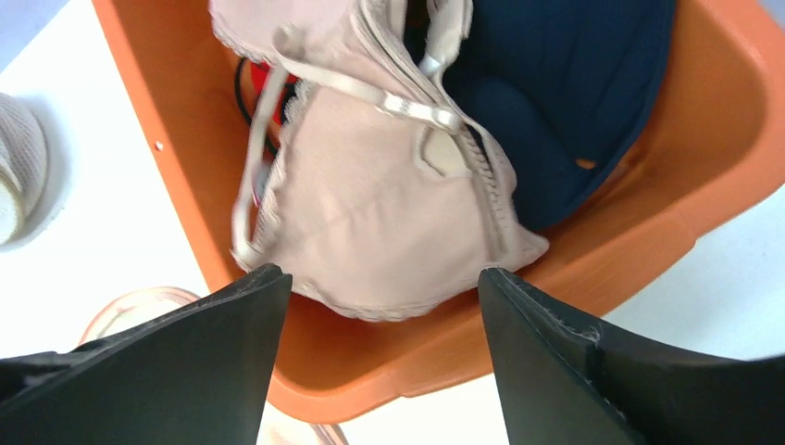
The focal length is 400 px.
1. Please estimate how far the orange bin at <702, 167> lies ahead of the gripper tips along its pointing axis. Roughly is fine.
0.05 m
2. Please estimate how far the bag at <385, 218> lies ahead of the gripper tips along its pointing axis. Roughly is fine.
0.05 m
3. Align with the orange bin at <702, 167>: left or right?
right
